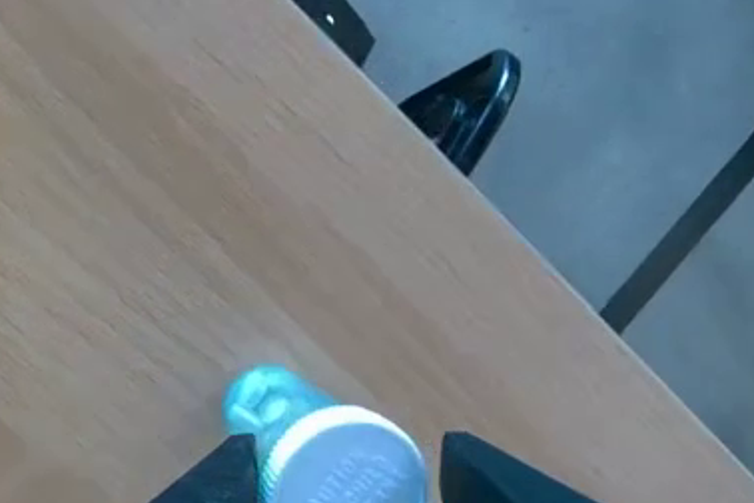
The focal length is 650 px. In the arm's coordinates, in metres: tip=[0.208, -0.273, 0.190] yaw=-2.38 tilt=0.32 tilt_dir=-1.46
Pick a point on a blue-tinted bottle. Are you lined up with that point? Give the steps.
Blue-tinted bottle: pixel (342, 494)
Going straight down, the gripper lands at: (361, 458)
Gap right in the image: about -0.007 m
Gap up in the image: about -0.002 m
Image right, in the arm's axes = (cos(yaw), sin(yaw)) = (cos(-2.38), sin(-2.38)) = (-0.724, -0.690)
Image up, in the arm's axes = (-sin(yaw), cos(yaw)) = (0.690, -0.724)
Move = gap right * image right + gap up * image up = -0.007 * (-0.724, -0.690) + (-0.002) * (0.690, -0.724) = (0.004, 0.006) m
Goal = tip + move = (0.208, -0.273) + (0.004, 0.006) = (0.212, -0.267) m
Length of the move = sqrt(0.004^2 + 0.006^2) = 0.007 m
Lined up (within 0.02 m)? 0.007 < 0.02, so yes
